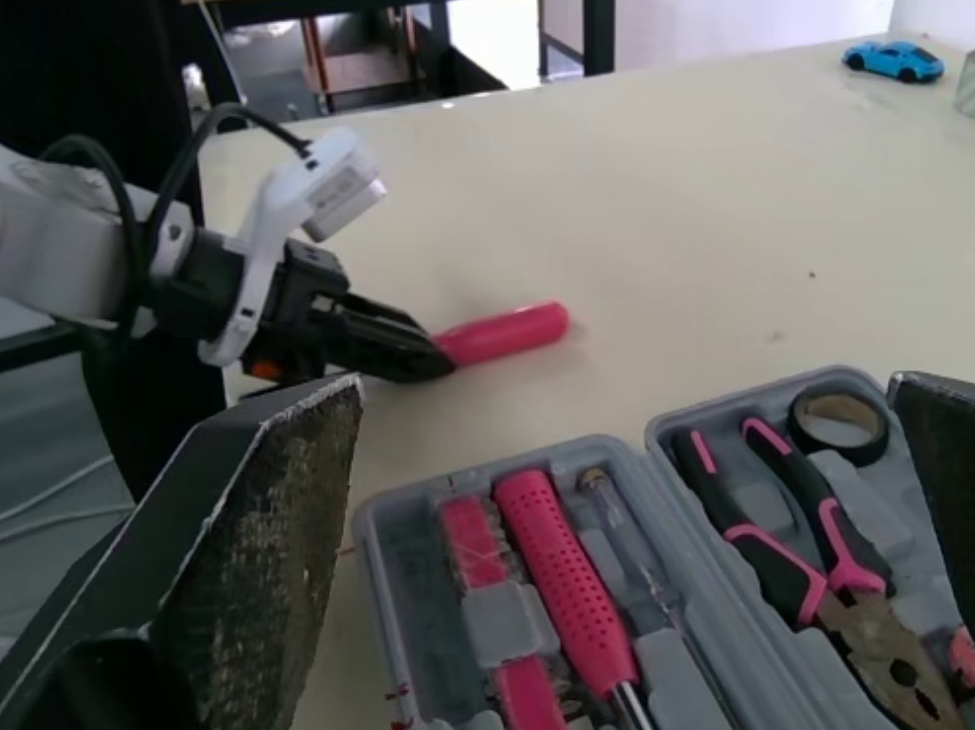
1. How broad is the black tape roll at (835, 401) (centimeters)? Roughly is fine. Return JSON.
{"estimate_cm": 4}
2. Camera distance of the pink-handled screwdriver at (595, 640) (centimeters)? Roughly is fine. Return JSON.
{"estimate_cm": 26}
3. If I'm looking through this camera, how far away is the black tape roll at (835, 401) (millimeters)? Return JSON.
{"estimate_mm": 358}
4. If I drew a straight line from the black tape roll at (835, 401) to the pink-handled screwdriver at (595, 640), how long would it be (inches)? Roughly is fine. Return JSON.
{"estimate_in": 7}
